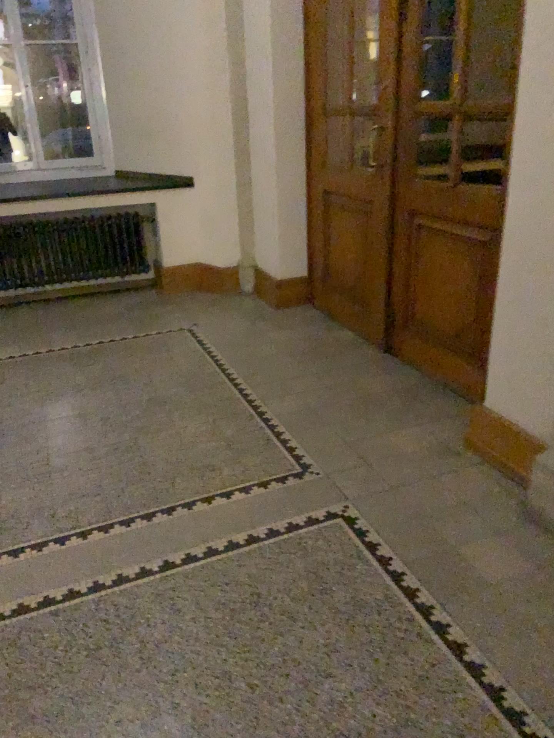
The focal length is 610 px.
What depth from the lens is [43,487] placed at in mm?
2637

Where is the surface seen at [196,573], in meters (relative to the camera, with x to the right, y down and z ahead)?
(-0.27, 0.73, 2.10)

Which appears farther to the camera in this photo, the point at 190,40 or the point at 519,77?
the point at 190,40

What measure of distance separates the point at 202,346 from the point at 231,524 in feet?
6.20

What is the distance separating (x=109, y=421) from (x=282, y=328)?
160 cm

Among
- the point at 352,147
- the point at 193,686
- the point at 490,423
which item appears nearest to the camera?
the point at 193,686

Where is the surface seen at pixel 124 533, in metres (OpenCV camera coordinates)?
(-0.57, 0.65, 2.31)

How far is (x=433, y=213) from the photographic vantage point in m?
3.22

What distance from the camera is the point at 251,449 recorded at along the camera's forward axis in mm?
2850

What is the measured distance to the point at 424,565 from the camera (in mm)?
2090

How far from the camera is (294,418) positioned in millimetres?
3100

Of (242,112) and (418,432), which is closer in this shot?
(418,432)

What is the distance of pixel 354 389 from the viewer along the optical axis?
339 centimetres

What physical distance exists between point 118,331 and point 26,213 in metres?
1.32

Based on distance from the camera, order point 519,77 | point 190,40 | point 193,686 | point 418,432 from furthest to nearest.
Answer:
point 190,40, point 418,432, point 519,77, point 193,686

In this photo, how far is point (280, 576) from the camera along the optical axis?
208 centimetres

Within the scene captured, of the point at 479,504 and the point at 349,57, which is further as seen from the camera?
the point at 349,57

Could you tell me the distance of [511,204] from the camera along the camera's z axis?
2.28 m

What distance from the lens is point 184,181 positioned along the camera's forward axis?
4.96 m

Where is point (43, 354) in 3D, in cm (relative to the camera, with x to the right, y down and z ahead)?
(-154, -4, 406)

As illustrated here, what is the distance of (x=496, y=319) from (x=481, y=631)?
118 cm

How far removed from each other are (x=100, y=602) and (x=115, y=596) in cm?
5

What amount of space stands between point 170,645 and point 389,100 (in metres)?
2.88
